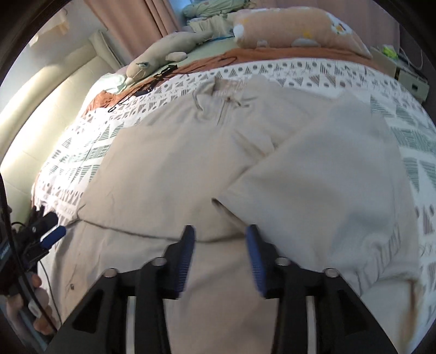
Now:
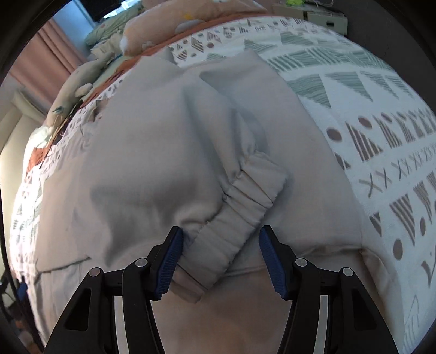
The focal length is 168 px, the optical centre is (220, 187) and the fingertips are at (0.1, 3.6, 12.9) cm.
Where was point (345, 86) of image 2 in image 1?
[427, 177]
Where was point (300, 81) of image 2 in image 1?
[406, 160]
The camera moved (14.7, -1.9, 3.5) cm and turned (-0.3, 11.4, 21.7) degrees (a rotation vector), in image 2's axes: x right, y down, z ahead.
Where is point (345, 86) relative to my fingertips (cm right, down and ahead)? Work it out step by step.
Same point in image 1: (427, 177)
Lens distortion: too large to triangulate
Estimated depth ≈ 14.4 cm
Right of the camera ≈ 16.5 cm
Down from the camera ≈ -13.3 cm
From the fingertips = (right, down, depth) - fingertips = (16.5, -13.3, 14.4) - (0.1, 3.6, 12.9) = (16.4, -16.9, 1.5) cm
Between the fingers? no
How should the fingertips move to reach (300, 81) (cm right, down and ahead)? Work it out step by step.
Same point in image 1: (406, 160)
Lens distortion: too large to triangulate
Estimated depth ≈ 16.7 cm
Right of the camera ≈ 10.3 cm
Down from the camera ≈ -13.8 cm
From the fingertips = (right, down, depth) - fingertips = (10.3, -13.8, 16.7) - (0.1, 3.6, 12.9) = (10.2, -17.4, 3.8) cm
Between the fingers? no
